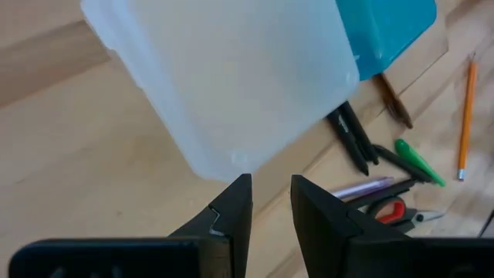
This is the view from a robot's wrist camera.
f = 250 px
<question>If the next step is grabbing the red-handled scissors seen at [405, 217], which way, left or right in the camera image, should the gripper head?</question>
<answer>right</answer>
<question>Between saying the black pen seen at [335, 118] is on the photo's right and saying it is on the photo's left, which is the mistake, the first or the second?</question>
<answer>the second</answer>
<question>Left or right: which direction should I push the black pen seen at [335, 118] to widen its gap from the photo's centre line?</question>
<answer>right</answer>
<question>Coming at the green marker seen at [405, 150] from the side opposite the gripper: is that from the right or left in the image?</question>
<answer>right</answer>
